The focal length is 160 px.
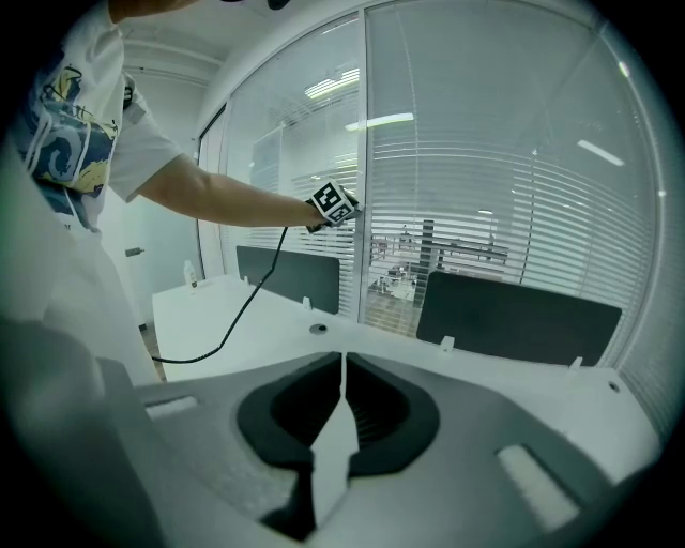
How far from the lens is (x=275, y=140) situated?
650 millimetres

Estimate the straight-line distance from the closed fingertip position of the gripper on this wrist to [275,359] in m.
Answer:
0.420

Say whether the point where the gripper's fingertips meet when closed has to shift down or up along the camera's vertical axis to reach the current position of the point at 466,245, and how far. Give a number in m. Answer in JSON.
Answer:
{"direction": "up", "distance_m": 0.127}

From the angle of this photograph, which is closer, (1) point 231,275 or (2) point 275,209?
(2) point 275,209

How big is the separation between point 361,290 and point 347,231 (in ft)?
0.720

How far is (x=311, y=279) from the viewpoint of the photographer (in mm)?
673

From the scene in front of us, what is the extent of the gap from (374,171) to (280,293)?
2.287 ft

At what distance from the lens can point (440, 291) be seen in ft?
1.378

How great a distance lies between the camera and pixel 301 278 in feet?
2.307

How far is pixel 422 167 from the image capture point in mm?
405

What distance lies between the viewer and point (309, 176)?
59.8 cm

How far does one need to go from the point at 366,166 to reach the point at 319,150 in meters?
0.226

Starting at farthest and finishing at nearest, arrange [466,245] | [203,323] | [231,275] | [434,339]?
[231,275] > [203,323] > [434,339] > [466,245]

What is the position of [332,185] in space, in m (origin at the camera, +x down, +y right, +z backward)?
(-0.187, -0.024, -0.325)

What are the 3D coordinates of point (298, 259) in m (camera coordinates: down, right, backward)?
(-0.053, -0.197, -0.688)

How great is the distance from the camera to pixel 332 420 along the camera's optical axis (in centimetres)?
26.5

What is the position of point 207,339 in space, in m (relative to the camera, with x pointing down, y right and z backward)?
(0.243, -0.484, -0.448)

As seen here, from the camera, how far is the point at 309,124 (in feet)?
1.786

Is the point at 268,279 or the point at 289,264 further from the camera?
the point at 268,279

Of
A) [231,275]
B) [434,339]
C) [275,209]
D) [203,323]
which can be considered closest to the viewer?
[275,209]

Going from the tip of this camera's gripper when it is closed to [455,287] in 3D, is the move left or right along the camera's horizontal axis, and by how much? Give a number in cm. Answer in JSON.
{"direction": "right", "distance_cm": 31.9}

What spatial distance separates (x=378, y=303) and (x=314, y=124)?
0.773 meters

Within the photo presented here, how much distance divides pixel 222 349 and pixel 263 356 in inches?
6.17

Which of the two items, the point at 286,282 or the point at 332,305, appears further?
the point at 286,282

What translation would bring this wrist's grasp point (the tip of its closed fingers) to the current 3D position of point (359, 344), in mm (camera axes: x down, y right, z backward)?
(183, 58, -390)

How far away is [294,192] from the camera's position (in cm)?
65.1

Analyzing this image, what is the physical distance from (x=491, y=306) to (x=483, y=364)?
0.587 feet
